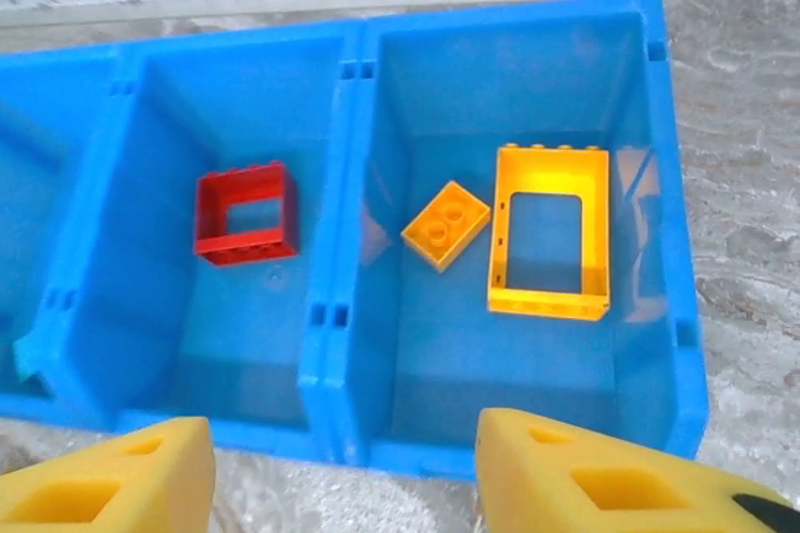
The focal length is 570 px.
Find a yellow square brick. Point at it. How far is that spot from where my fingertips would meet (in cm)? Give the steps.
Where the fingertips would meet: pixel (343, 439), depth ≈ 9.3 cm
Yellow square brick: pixel (449, 222), depth ≈ 35.5 cm
Forward = object depth - fingertip depth = 35.5 - 9.3 = 26.2 cm
Right of the fingertips ≈ 6.9 cm
Down from the fingertips ≈ -3.6 cm
Distance = √(forward² + right² + down²) = √(26.2² + 6.9² + (-3.6)²) = 27.3 cm
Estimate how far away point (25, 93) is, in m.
0.412
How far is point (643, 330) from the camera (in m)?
0.262
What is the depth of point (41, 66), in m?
0.383
